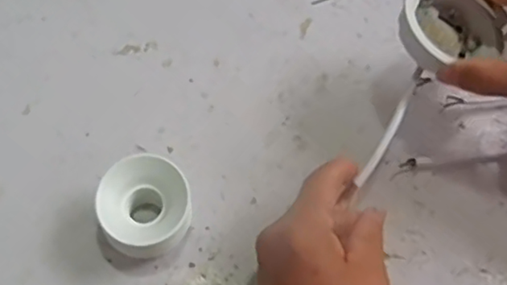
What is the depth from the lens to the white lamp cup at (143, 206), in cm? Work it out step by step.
Edge pixels: (143, 153), (143, 259)
Real size across the view ≈ 6.8 cm
Apparent size = 259 − 153 = 106 px
Focal length ≈ 610 px
Depth = focal length × real size / apparent size = 610 × 6.8 / 106 = 39.1 cm
